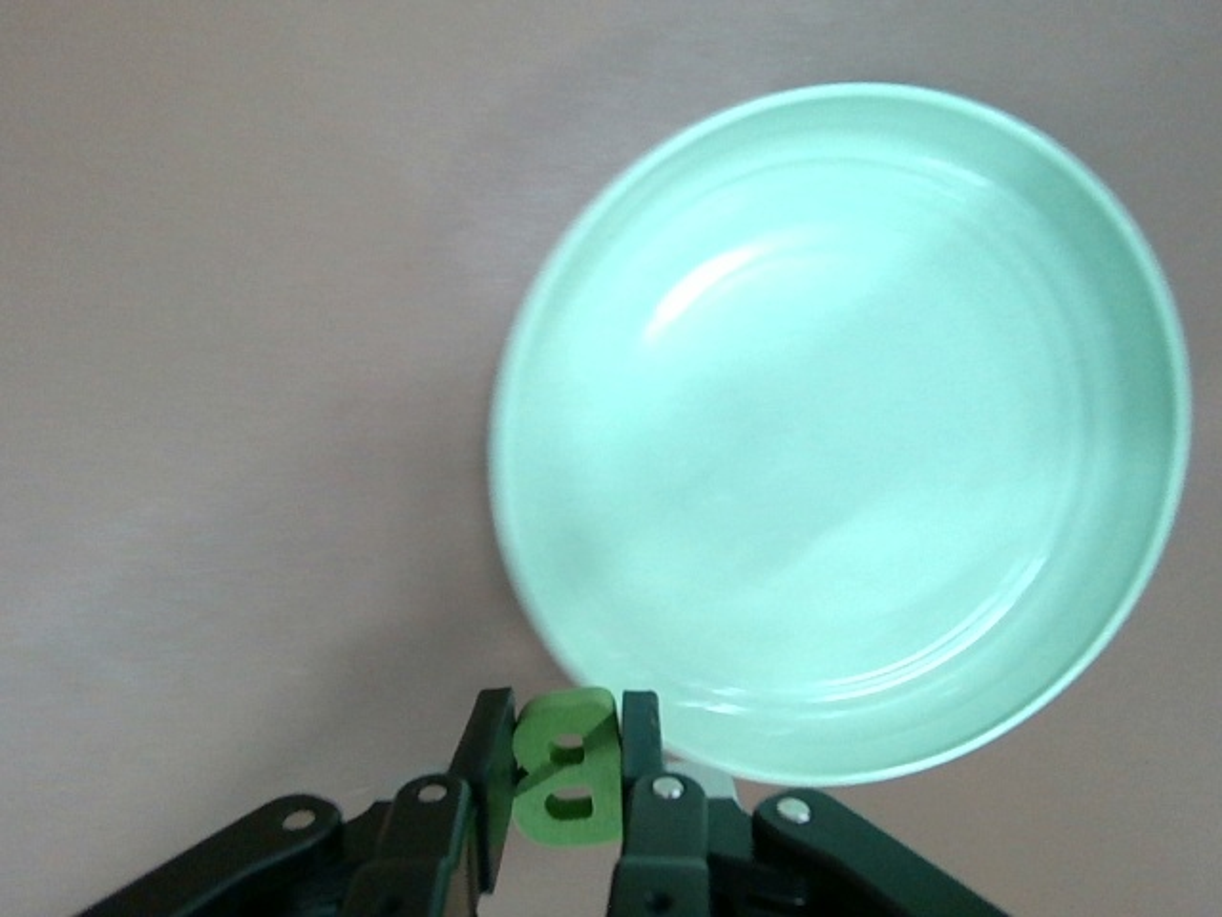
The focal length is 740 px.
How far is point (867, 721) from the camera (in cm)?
23.5
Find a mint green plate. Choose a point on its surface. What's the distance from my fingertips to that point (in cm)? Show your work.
Where the fingertips would meet: at (566, 730), depth ≈ 16.4 cm
Mint green plate: at (841, 440), depth ≈ 23.0 cm
Forward = object depth - fingertip depth = 23.0 - 16.4 = 6.6 cm
Right of the fingertips ≈ 8.1 cm
Down from the fingertips ≈ -6.6 cm
Distance = √(forward² + right² + down²) = √(6.6² + 8.1² + (-6.6)²) = 12.4 cm
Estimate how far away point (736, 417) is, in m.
0.23
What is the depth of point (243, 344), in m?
0.22
